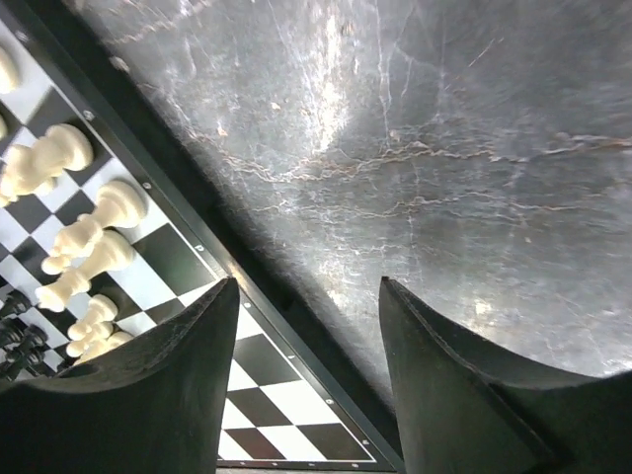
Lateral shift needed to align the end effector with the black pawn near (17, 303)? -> 179 millimeters to the left
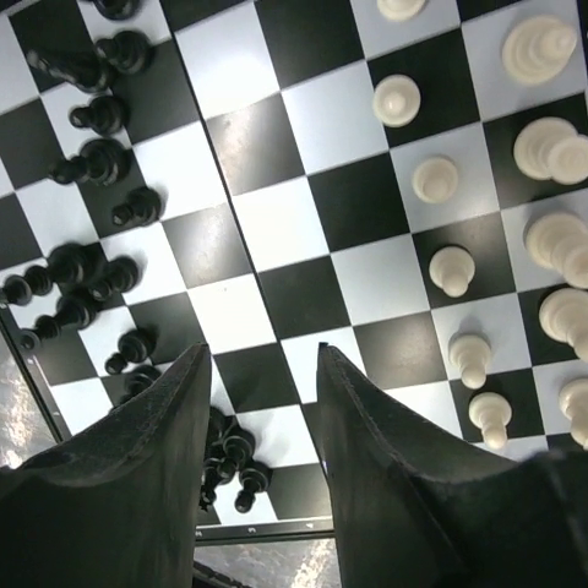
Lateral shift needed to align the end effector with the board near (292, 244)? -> 11 millimeters to the right
